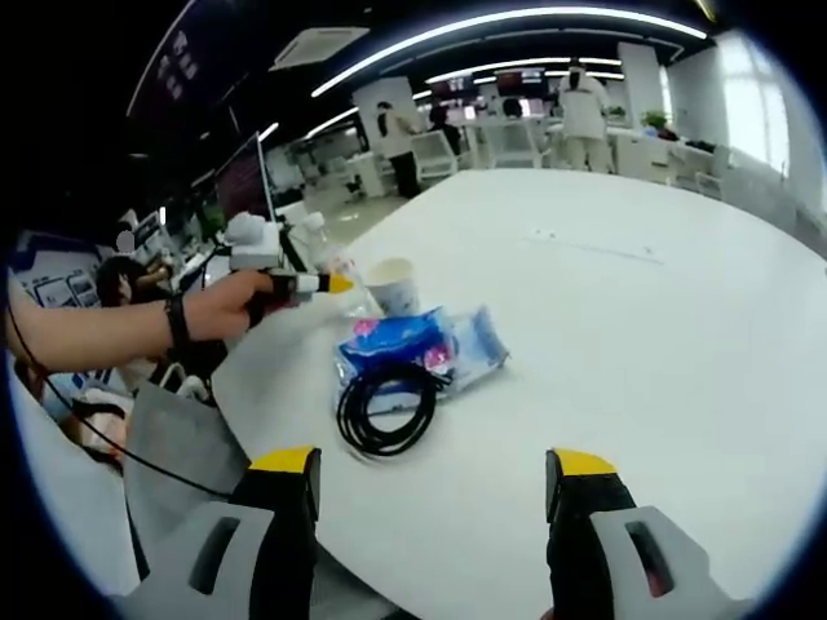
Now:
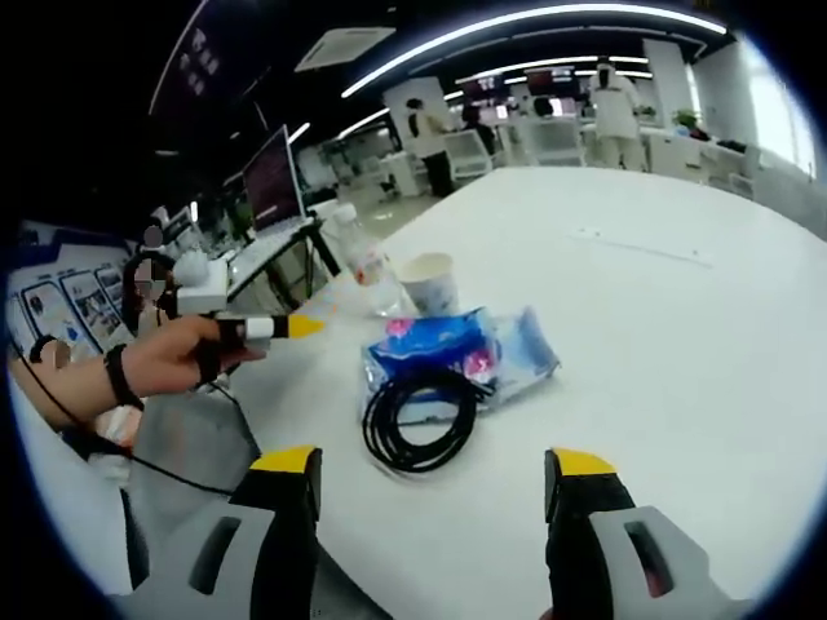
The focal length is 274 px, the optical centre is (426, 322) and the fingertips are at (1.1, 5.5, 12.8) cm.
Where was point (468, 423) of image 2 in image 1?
[429, 411]
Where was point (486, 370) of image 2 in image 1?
[444, 362]
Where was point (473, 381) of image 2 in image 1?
[433, 373]
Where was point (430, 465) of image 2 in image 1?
[397, 449]
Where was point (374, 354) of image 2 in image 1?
[343, 352]
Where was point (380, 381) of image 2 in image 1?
[350, 376]
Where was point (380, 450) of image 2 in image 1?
[353, 437]
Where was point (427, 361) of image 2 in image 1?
[391, 356]
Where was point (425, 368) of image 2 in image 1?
[390, 363]
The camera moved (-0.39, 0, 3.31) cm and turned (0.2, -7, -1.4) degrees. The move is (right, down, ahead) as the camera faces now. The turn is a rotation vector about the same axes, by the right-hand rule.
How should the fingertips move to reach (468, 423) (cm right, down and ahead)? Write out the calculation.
Same point in image 1: (429, 411)
Lens distortion: too large to triangulate
Estimated depth ≈ 21.7 cm
Right of the camera ≈ 3.5 cm
Down from the camera ≈ 8.5 cm
From the fingertips = (right, down, depth) - fingertips = (3.5, 8.5, 21.7) - (1.1, 5.5, 12.8) = (2.4, 3.0, 8.9) cm
Between the fingers? no
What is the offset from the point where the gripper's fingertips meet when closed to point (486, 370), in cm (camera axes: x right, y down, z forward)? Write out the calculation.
Same point in image 1: (444, 362)
Lens distortion: small
With the camera's turn undone = (444, 362) rotated by (-0.2, 7, 1.4) degrees = (477, 364)
Shift in x = 477 - 486 = -9 px, too small to triangulate
Estimated depth ≈ 26.5 cm
Right of the camera ≈ 6.0 cm
Down from the camera ≈ 4.7 cm
From the fingertips = (right, down, depth) - fingertips = (6.0, 4.7, 26.5) - (1.1, 5.5, 12.8) = (4.9, -0.8, 13.7) cm
Between the fingers? no
